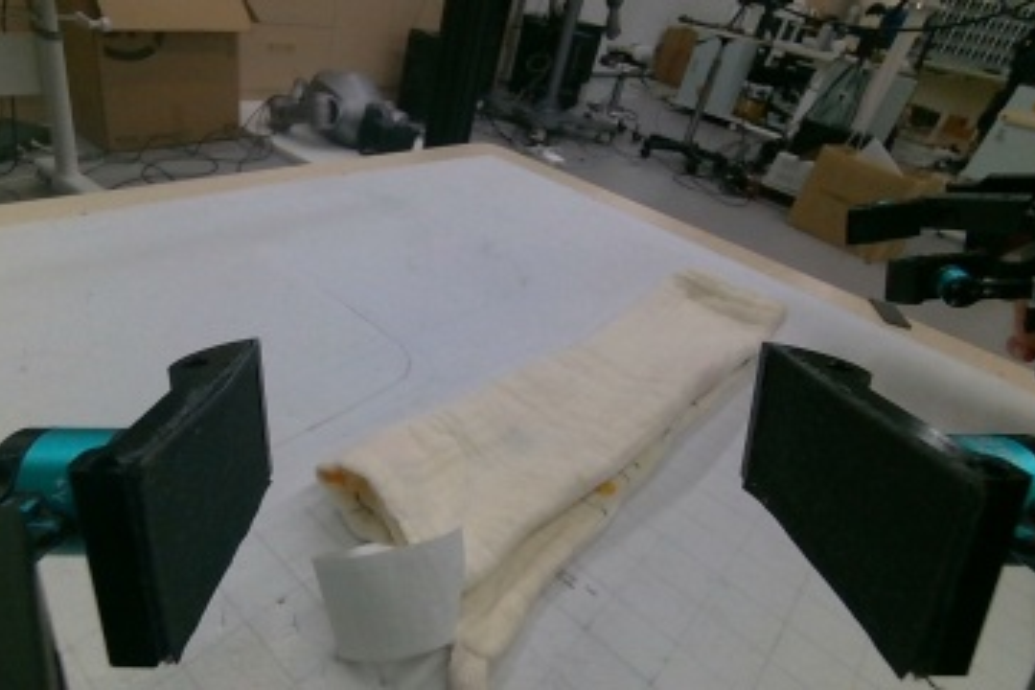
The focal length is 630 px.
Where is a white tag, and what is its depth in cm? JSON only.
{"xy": [392, 593], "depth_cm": 17.2}
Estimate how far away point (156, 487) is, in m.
0.067
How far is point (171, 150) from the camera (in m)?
2.245
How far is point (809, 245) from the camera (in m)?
2.749
